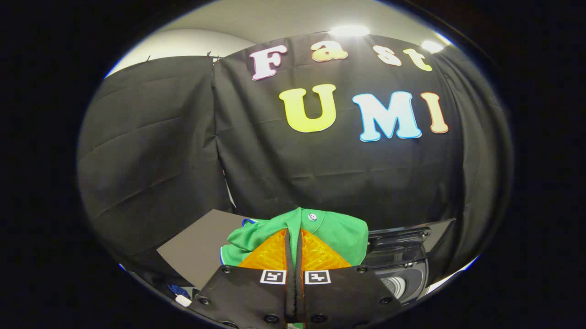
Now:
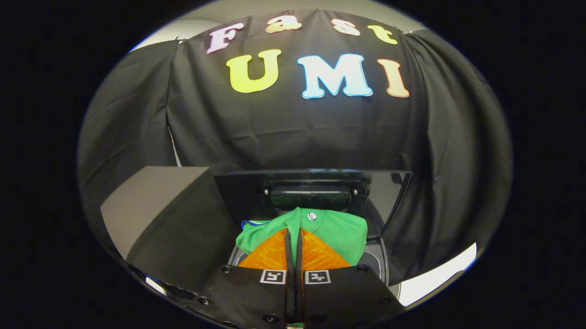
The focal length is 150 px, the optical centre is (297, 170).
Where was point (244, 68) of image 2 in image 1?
[300, 104]
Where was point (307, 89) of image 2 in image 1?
[365, 131]
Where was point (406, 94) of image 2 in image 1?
[446, 129]
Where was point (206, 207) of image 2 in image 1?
hidden
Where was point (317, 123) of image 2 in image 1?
[374, 165]
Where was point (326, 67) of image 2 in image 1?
[380, 107]
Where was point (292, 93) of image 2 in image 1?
[351, 136]
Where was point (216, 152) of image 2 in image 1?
[272, 189]
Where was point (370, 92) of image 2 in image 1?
[419, 134]
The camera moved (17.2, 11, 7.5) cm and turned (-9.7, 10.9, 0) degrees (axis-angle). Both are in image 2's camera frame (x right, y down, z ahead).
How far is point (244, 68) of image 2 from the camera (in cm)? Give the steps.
Match in image 1: (300, 104)
Lens distortion: too large to triangulate
Depth by eye ≈ 62.0 cm
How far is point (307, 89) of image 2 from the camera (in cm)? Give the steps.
Match in image 1: (365, 131)
Lens distortion: too large to triangulate
Depth by eye ≈ 64.1 cm
